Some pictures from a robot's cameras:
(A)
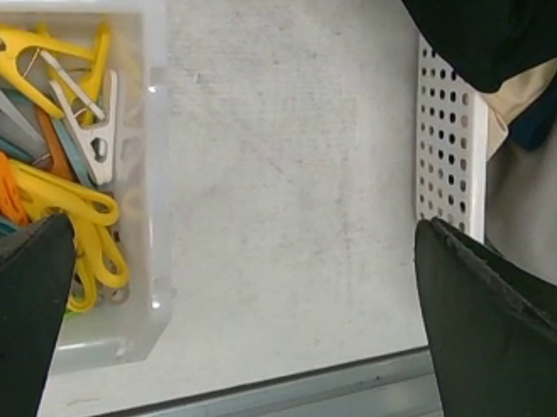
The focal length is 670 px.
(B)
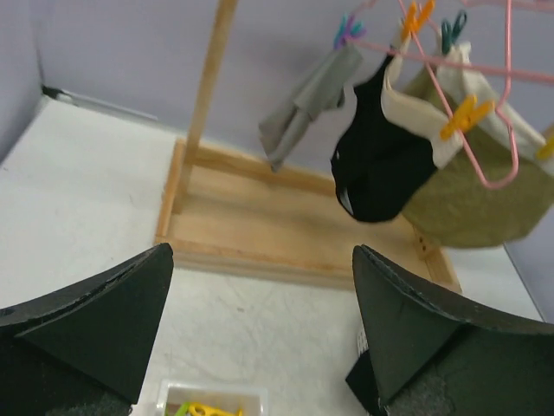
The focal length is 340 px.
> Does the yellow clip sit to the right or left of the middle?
right
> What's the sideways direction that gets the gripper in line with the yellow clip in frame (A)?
left
